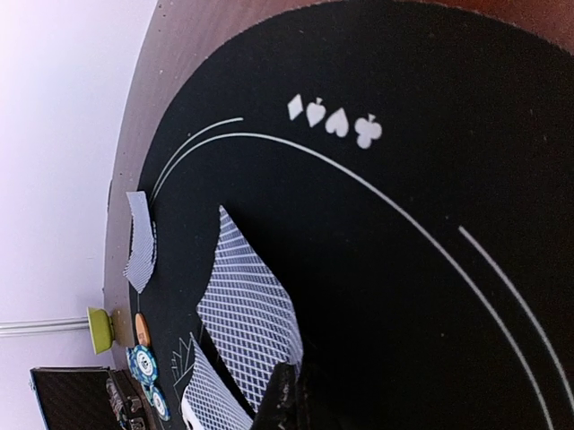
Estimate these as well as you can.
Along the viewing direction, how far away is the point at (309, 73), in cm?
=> 9.5
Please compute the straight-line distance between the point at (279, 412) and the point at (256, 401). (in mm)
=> 51
